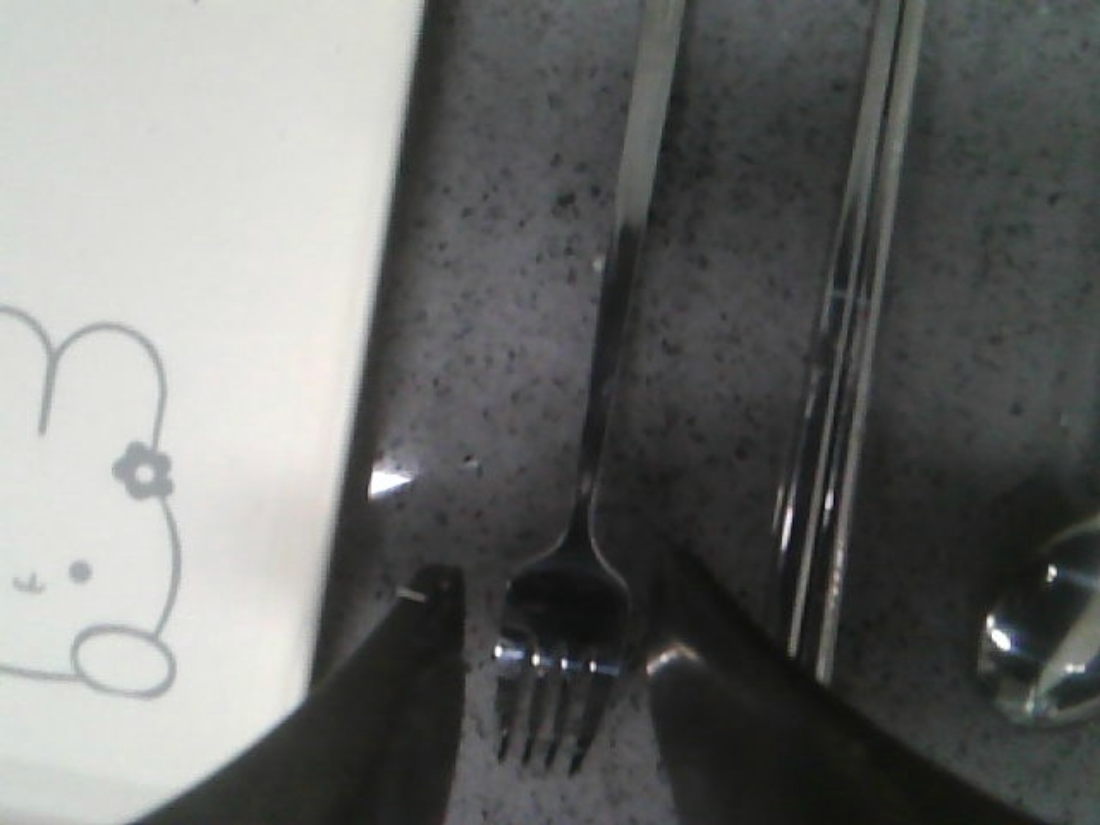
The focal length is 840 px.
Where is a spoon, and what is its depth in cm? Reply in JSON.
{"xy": [1047, 638], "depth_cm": 17.1}
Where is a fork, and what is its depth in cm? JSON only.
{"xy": [569, 595], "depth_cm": 16.6}
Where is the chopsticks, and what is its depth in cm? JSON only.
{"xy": [851, 344], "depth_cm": 16.9}
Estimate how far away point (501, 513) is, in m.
0.17
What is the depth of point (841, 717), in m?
0.07
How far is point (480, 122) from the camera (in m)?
0.17
